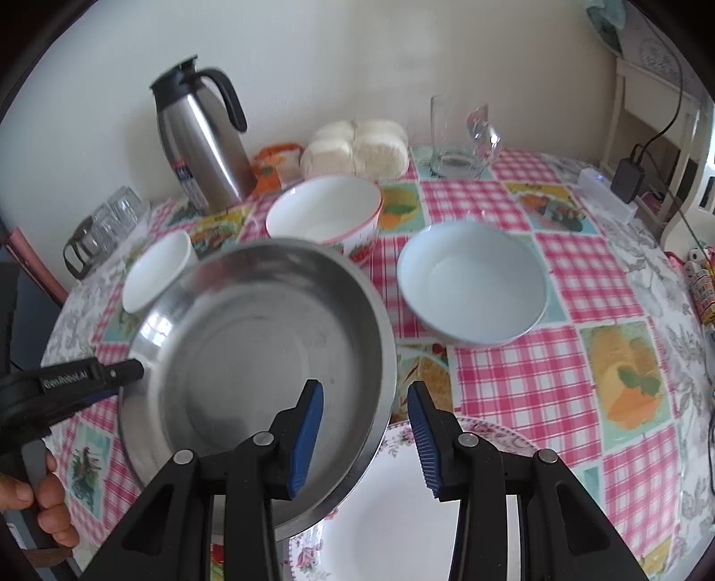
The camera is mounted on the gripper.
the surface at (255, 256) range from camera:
223 mm
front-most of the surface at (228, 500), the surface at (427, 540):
the surface at (228, 500)
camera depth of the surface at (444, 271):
216 mm
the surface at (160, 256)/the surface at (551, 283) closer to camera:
the surface at (551, 283)
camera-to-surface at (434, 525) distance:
136 mm
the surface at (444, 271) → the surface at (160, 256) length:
334 mm
